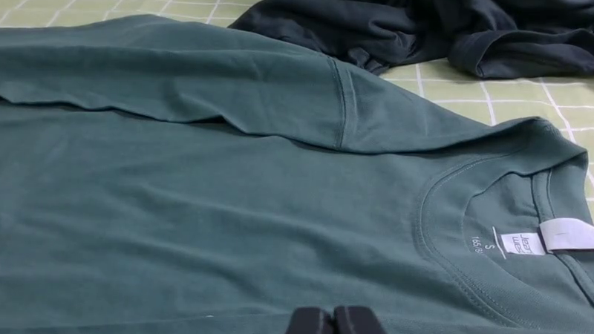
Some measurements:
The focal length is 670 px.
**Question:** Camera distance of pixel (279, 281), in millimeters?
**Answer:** 334 mm

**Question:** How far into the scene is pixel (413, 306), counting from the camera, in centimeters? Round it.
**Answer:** 32 cm

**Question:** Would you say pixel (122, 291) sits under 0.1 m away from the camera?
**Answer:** no

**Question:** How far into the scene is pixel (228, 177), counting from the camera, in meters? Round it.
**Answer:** 0.41 m

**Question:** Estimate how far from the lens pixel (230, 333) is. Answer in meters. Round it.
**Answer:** 0.31 m

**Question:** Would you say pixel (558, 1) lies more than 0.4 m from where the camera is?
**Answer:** yes

